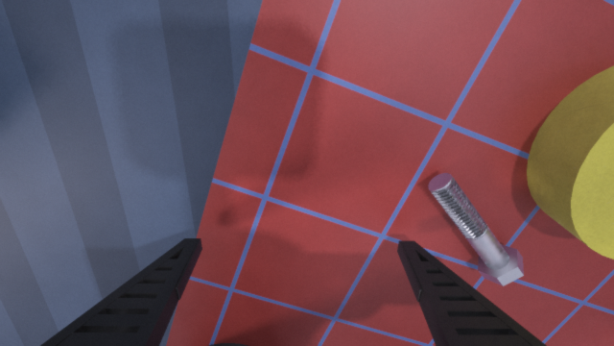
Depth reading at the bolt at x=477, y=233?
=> about 0.100 m
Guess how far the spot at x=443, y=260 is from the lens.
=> about 0.117 m
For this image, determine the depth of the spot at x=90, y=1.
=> about 0.084 m
